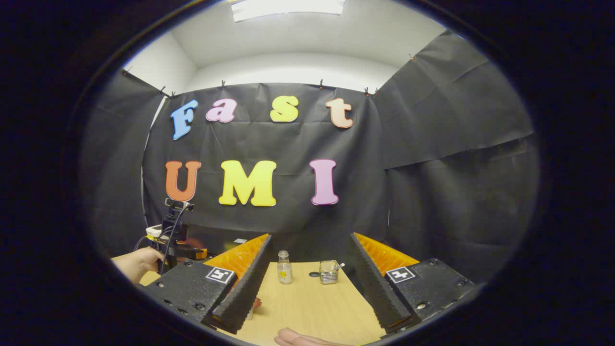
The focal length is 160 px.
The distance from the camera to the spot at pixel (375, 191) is 905 millimetres.
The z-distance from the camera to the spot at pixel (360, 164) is 953 millimetres.
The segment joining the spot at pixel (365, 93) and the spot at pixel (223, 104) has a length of 1141 millimetres.
